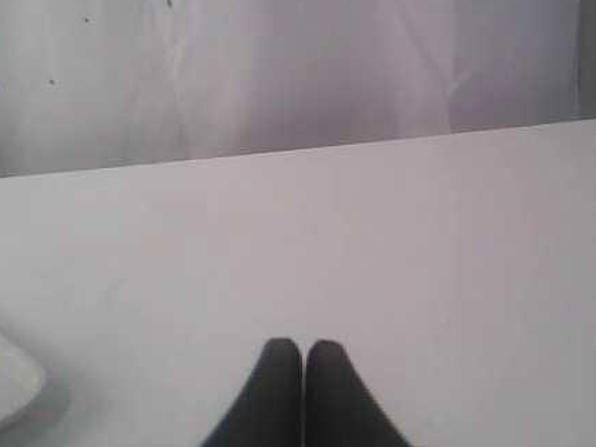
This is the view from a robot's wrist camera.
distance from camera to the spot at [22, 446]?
39.1 cm
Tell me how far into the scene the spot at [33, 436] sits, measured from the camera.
39.7 cm
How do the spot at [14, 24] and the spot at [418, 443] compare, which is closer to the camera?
the spot at [418, 443]
